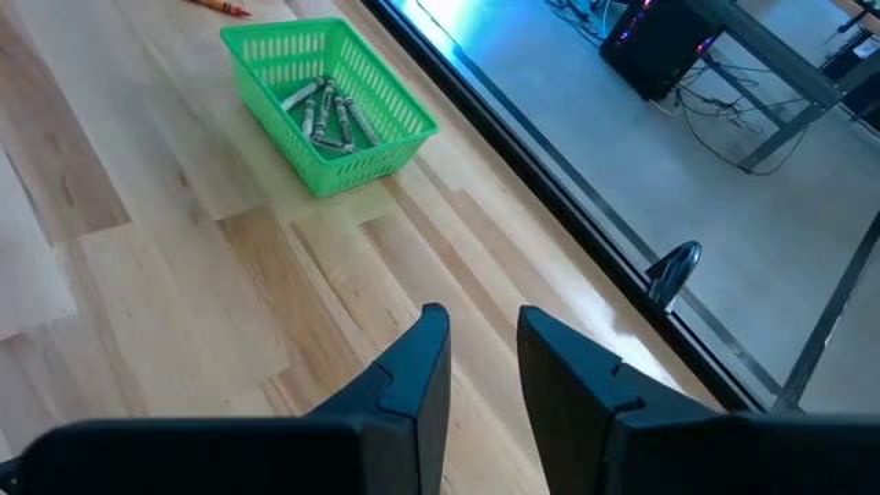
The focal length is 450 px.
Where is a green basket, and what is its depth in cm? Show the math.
Location: (285, 52)
Edges: (275, 24), (386, 174)
Size in pixels = sqrt((386 - 275)^2 + (174 - 24)^2) = 187 px
True size ≈ 15.2 cm
Depth = focal length * true size / size in pixels = 450 * 15.2 / 187 = 36.6 cm
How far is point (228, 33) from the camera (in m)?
0.339
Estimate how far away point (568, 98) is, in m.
2.365
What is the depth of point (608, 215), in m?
1.922
